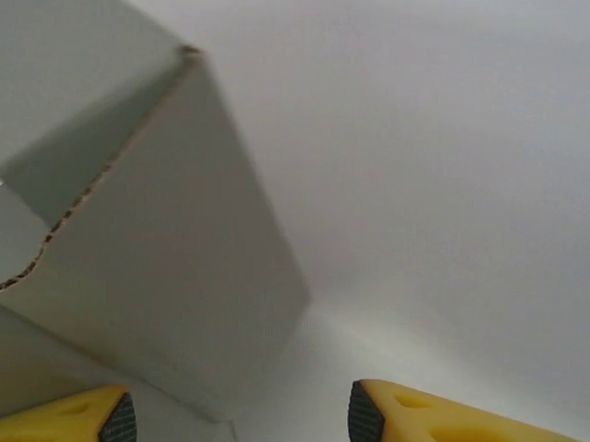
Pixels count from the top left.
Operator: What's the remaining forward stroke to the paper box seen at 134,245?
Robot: 0.9 centimeters
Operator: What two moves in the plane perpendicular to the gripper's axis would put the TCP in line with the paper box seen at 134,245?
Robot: left 2.1 centimeters, up 3.3 centimeters
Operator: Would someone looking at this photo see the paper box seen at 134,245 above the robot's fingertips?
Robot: yes
